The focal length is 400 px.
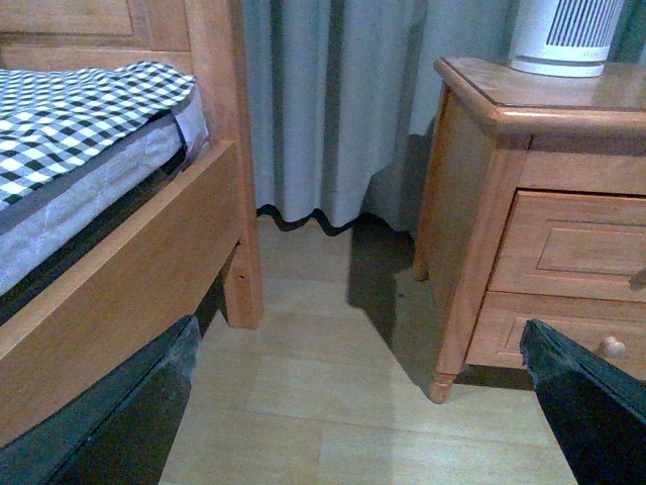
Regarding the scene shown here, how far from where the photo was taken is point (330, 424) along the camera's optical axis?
2.126 ft

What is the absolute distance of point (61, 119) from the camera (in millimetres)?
351

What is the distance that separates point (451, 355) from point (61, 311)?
531mm

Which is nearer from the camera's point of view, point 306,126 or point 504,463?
point 504,463

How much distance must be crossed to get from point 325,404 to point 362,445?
0.302 ft

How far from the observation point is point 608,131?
1.332ft

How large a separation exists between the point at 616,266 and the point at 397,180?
0.596m

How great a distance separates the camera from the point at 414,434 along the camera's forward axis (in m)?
0.631

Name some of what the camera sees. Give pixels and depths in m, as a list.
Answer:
- nightstand (473, 202): 0.493 m
- checked mattress (71, 111): 0.371 m

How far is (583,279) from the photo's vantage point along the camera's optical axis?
513 mm

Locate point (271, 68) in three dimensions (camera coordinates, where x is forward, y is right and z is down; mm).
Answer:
(940, -121, -421)

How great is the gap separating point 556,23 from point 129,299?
25.58 inches

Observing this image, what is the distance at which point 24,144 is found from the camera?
303 millimetres

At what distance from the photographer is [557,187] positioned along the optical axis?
1.485 feet

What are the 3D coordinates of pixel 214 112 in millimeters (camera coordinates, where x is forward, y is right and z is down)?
(581, -156, -196)

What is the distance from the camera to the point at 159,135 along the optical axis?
45.2 cm

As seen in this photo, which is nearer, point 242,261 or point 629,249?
point 629,249

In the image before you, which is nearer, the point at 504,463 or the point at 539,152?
the point at 539,152
